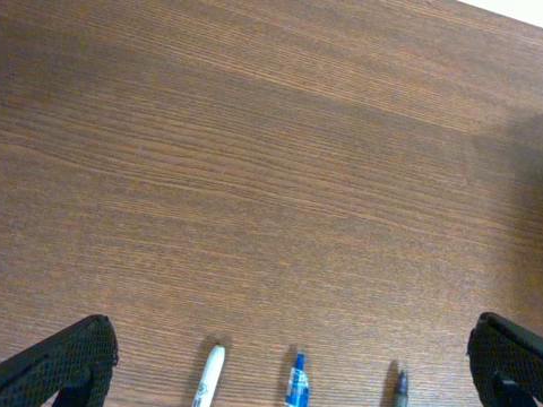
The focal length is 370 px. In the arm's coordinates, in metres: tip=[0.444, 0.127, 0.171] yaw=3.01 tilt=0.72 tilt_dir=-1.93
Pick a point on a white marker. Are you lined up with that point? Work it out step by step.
White marker: at (215, 361)
Where the gripper would land, going straight down: (248, 308)
Error right in the image ~ -0.022 m
Error up in the image ~ -0.034 m
Image right, in the arm's axes = (cos(yaw), sin(yaw)) = (cos(3.01), sin(3.01)) = (-0.991, 0.131)
Image up, in the arm's axes = (-sin(yaw), cos(yaw)) = (-0.131, -0.991)
Move = error right * image right + error up * image up = -0.022 * (-0.991, 0.131) + (-0.034) * (-0.131, -0.991) = (0.026, 0.031) m
Goal = tip + move = (0.444, 0.127) + (0.026, 0.031) = (0.470, 0.158) m
Distance to move = sqrt(0.026**2 + 0.031**2) = 0.040 m
Lined up (within 0.02 m)? 0.040 >= 0.02, so no
